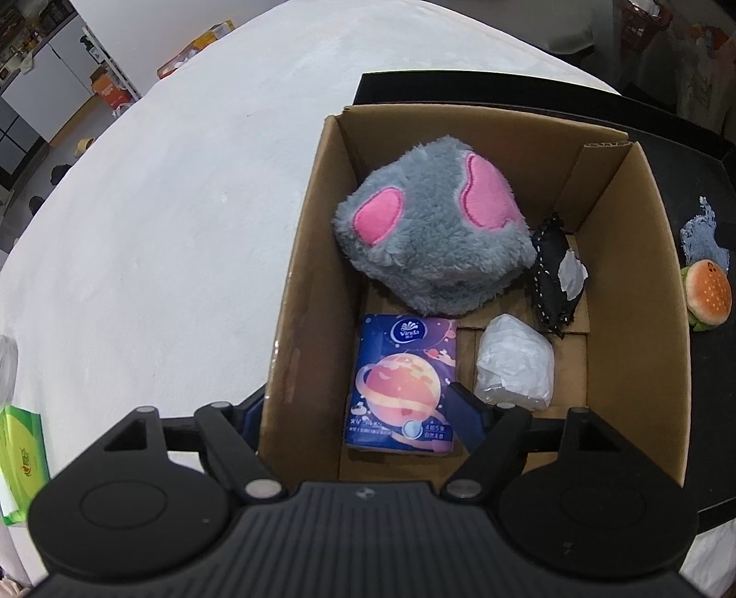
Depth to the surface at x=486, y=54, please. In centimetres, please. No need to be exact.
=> 27
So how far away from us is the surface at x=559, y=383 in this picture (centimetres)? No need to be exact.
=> 17
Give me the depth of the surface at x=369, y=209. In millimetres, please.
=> 133
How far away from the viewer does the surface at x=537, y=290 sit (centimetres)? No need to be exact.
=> 15
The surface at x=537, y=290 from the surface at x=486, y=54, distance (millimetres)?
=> 293
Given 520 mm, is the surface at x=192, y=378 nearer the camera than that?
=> Yep
